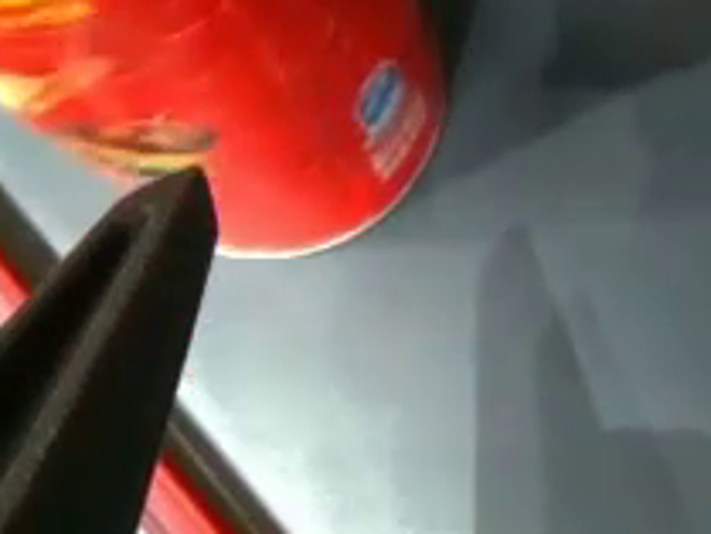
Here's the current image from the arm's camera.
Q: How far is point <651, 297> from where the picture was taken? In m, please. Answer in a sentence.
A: In this image, the depth of point <651, 297> is roughly 0.220 m.
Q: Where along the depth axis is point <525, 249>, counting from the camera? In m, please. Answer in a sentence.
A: From the lens, point <525, 249> is about 0.226 m away.
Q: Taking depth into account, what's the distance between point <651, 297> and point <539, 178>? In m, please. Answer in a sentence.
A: The real-world distance between point <651, 297> and point <539, 178> is approximately 0.034 m.
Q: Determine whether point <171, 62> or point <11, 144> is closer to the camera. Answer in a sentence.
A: Of point <171, 62> and point <11, 144>, nearest the camera position is point <171, 62>.
